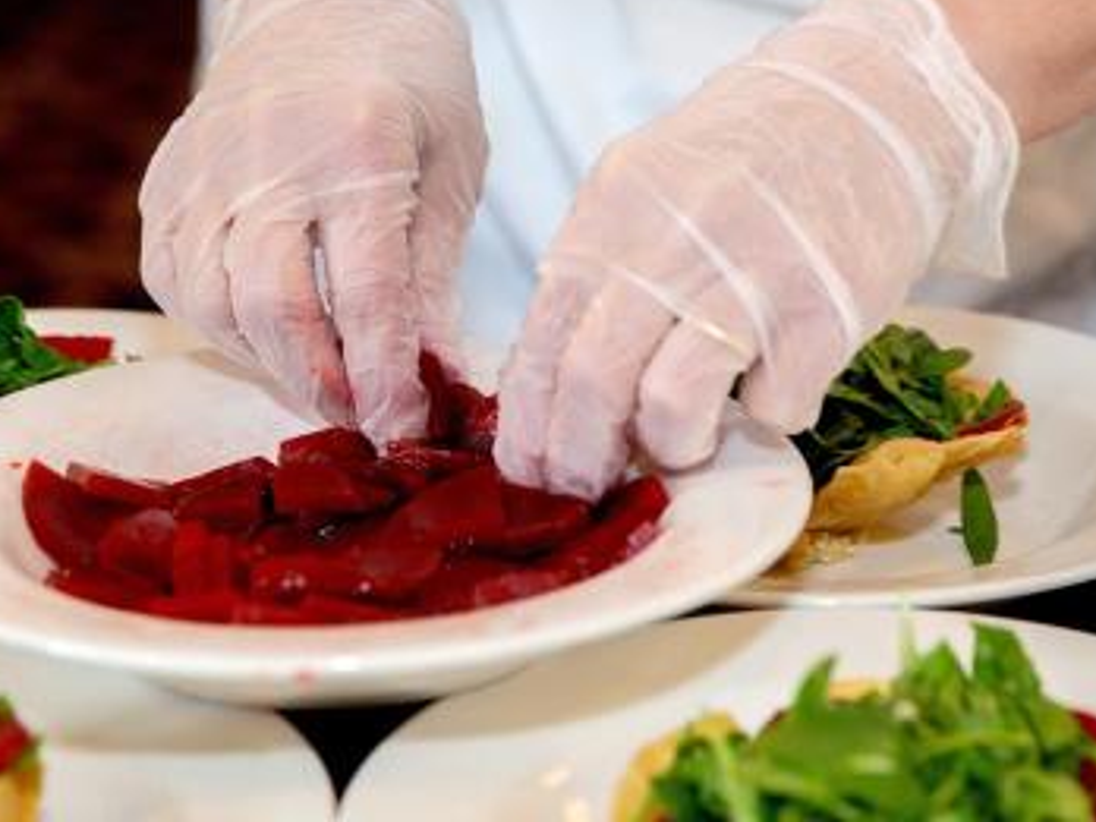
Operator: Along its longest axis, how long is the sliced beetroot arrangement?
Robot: 17.4 cm.
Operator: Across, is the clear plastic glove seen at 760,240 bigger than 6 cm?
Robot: Yes.
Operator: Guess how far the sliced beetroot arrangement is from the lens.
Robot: 116.2 cm.
